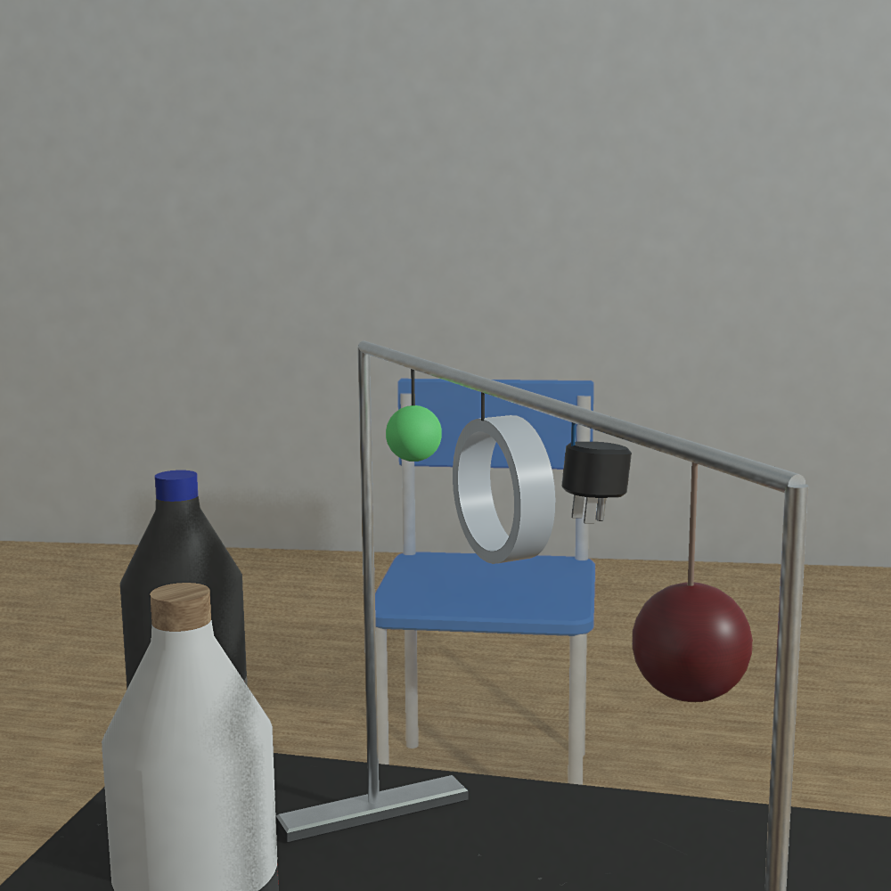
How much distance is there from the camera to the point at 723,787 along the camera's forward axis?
263.6cm

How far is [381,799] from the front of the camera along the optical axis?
1.03 meters

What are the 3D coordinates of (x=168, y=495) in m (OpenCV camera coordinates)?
(-0.197, 0.036, 0.879)

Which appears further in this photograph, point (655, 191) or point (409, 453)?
point (655, 191)

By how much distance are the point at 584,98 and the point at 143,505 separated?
81.33 inches

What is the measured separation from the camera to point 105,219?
4.21 m

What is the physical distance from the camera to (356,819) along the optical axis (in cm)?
101.0

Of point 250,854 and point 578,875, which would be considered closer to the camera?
point 250,854

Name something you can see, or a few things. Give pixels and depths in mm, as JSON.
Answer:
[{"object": "ball", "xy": [413, 433], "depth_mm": 857}]

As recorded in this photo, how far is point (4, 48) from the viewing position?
4.13 metres

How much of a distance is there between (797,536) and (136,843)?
36.0 centimetres

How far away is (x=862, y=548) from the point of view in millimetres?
4113

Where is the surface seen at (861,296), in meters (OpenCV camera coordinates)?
(1.325, -0.476, 3.945)

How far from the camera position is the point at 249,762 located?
24.77 inches

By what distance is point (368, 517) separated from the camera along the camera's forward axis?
97.5cm

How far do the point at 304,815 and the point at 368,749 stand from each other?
7.3cm

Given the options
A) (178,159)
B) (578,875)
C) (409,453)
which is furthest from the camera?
(178,159)

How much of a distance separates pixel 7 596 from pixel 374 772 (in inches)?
124.71
